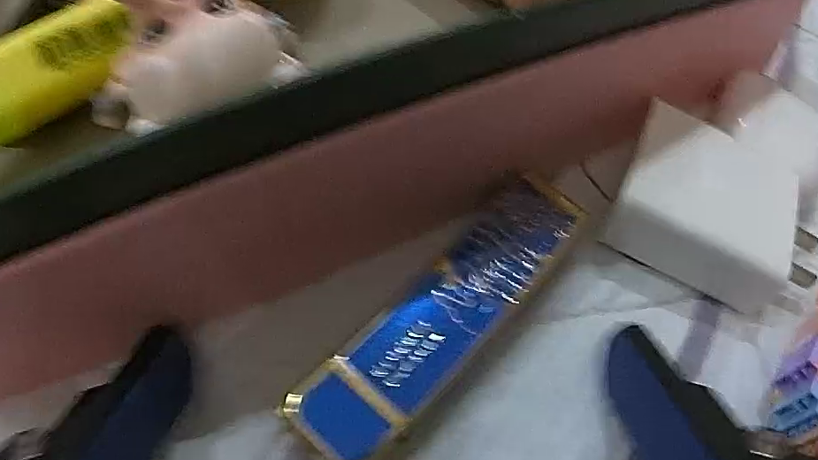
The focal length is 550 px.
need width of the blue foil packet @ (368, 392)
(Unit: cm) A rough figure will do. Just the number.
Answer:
2
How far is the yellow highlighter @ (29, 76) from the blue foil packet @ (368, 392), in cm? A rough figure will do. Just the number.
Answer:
12
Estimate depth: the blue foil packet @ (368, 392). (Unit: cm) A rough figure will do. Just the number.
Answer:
10
